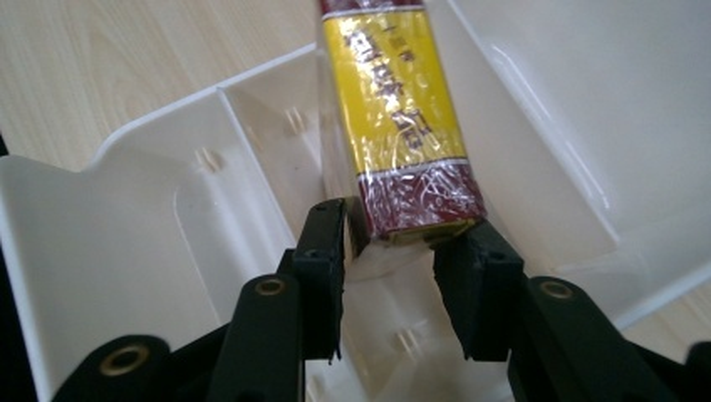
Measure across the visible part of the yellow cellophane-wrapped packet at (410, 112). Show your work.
Actual span: about 2.1 cm
Edges: (348, 132), (450, 101)
Apparent span = sqrt((450 - 348)^2 + (132 - 101)^2) = 107 px
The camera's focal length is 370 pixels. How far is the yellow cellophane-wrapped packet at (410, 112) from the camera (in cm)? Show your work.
Depth = focal length * actual span / apparent span = 370 * 2.1 / 107 = 7.3 cm
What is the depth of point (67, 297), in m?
0.11
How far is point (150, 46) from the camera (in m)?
0.22
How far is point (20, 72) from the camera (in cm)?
21.6
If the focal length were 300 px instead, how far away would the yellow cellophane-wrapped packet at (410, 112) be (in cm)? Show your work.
Depth = focal length * actual span / apparent span = 300 * 2.1 / 107 = 5.9 cm
